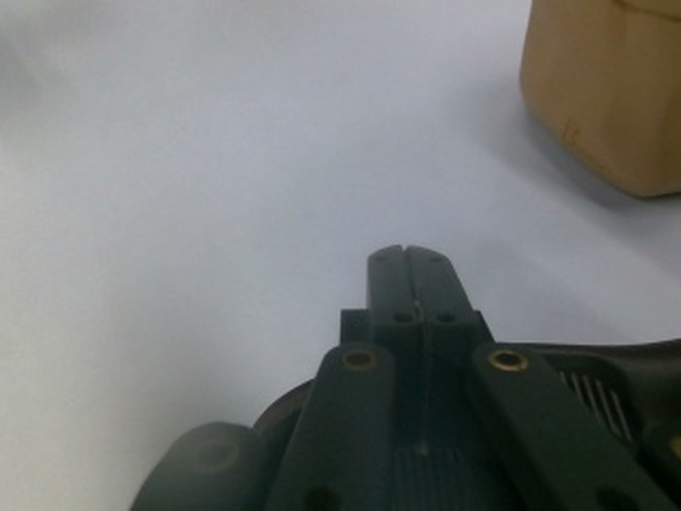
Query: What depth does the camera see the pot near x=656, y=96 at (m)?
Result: Estimated at 0.111 m.
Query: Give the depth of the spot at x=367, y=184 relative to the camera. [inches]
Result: 6.7 in or so.
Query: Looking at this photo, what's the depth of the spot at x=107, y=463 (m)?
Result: Estimated at 0.143 m.
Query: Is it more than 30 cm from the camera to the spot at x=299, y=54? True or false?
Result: false
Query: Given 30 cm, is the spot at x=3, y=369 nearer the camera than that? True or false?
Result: true
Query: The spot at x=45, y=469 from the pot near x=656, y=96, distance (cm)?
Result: ~20.3 cm
